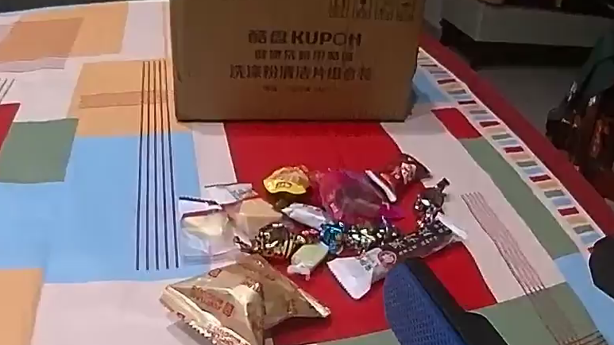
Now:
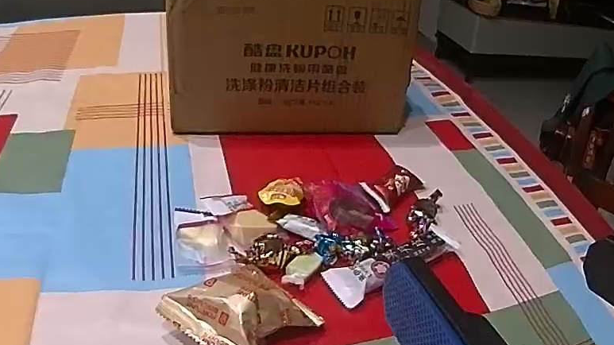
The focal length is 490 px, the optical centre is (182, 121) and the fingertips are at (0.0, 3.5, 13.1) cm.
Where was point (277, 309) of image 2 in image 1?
[282, 299]
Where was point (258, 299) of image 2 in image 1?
[263, 289]
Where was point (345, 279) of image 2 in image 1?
[351, 269]
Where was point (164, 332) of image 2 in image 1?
[168, 323]
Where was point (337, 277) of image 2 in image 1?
[343, 267]
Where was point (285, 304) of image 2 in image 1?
[291, 295]
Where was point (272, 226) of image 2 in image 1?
[278, 214]
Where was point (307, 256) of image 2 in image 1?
[313, 245]
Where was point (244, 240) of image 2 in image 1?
[249, 229]
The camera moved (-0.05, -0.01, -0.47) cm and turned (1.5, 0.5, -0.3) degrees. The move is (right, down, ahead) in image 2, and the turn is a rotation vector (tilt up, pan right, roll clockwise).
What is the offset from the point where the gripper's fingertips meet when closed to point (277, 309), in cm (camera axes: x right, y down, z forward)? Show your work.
Match in image 1: (282, 299)
Lens distortion: too large to triangulate
Estimated depth ≈ 25.5 cm
Right of the camera ≈ 5.3 cm
Down from the camera ≈ 10.4 cm
From the fingertips = (right, down, depth) - fingertips = (5.3, 10.4, 25.5) - (0.0, 3.5, 13.1) = (5.3, 6.9, 12.4) cm
Between the fingers? no
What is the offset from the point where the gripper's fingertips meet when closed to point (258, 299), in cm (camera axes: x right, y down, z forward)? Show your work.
Match in image 1: (263, 289)
Lens distortion: small
Without the rotation = (263, 289) rotated by (-1.5, -0.5, 0.3) degrees = (258, 304)
Parallax in y = 304 - 299 = 5 px, too small to triangulate
Estimated depth ≈ 25.4 cm
Right of the camera ≈ 4.2 cm
Down from the camera ≈ 9.7 cm
From the fingertips = (right, down, depth) - fingertips = (4.2, 9.7, 25.4) - (0.0, 3.5, 13.1) = (4.2, 6.2, 12.3) cm
Between the fingers? no
